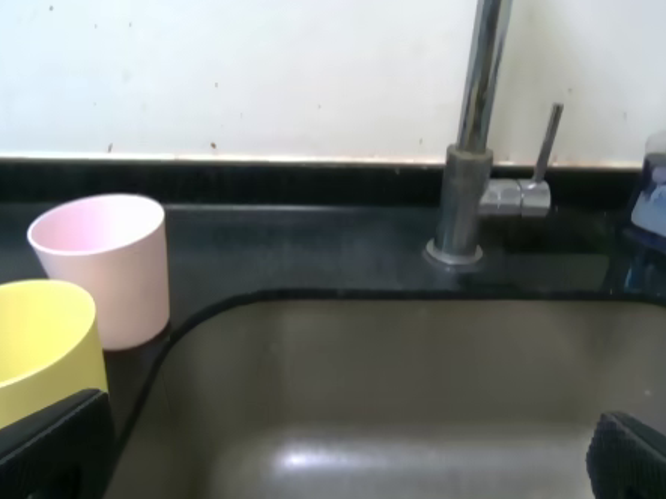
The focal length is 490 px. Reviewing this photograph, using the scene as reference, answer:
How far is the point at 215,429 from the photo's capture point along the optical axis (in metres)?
0.41

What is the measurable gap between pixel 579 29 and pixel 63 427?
0.51 m

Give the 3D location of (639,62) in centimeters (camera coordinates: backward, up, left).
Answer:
(-45.9, 17.9, -29.4)

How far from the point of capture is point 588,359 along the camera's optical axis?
16.62 inches

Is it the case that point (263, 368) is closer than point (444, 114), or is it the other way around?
point (263, 368)

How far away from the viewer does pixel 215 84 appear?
467 mm

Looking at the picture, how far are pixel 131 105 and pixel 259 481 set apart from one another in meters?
0.37

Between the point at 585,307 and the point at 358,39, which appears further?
the point at 358,39

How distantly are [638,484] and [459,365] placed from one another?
14.03 inches

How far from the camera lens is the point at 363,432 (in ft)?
1.49

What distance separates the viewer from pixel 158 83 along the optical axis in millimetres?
467

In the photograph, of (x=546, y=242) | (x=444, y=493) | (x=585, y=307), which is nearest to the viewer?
(x=585, y=307)

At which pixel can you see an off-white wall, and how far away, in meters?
[250, 71], 0.461 meters

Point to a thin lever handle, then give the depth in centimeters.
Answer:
(547, 148), 39.6 centimeters

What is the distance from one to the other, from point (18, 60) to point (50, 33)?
0.04m

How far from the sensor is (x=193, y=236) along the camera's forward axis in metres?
0.47

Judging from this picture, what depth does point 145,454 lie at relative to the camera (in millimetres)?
299

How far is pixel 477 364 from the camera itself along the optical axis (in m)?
0.42

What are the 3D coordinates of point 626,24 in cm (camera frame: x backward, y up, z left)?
(-44.3, 20.7, -27.0)
